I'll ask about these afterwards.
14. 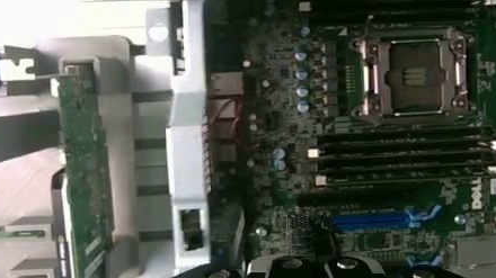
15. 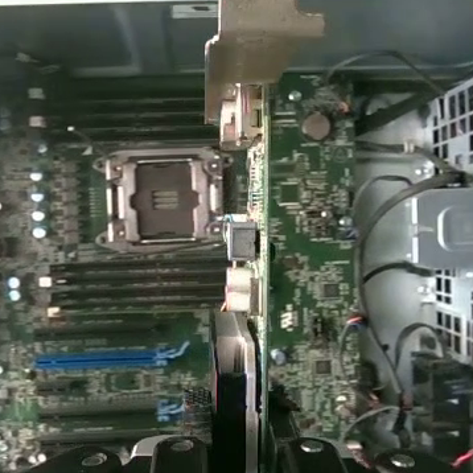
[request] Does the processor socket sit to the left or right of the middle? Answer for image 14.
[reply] right
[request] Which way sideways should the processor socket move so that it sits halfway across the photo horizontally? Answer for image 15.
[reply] right
